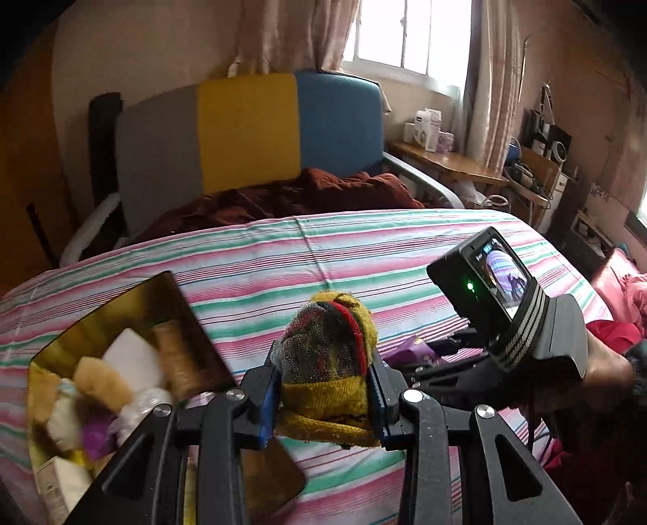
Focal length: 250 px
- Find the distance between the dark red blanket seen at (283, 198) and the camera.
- I'd estimate 740 millimeters.
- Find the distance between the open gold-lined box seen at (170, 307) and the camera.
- I'd estimate 281 millimeters.
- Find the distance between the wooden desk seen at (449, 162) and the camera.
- I'd estimate 968 millimeters.
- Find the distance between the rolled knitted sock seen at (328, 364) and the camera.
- I'd estimate 85 millimeters.
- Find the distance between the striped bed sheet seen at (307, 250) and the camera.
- I'd estimate 389 millimeters.
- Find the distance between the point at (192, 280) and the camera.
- I'd estimate 328 millimeters.
